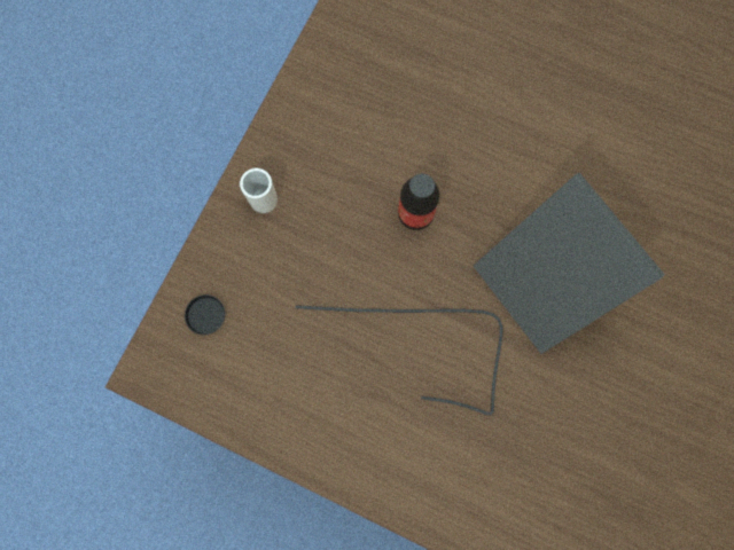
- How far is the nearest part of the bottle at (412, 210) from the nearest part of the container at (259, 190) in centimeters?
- 16.5 cm
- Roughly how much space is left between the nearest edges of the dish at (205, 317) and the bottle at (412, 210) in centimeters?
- 26.2 cm
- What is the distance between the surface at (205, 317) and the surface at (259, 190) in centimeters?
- 18.8 cm
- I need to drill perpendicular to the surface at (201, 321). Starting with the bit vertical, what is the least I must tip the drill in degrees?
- 0 deg
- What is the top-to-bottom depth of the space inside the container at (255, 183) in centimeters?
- 6.3 cm
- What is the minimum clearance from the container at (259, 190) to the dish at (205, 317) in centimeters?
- 13.0 cm
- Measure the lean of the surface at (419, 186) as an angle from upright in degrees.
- 90 deg
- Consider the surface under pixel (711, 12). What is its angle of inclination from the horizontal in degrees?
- 0 deg
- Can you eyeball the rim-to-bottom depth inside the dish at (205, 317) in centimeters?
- 0.8 cm
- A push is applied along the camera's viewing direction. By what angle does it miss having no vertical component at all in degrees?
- 78 deg
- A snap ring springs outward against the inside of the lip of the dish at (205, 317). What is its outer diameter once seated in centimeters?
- 5.1 cm
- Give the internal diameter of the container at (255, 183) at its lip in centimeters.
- 3.5 cm
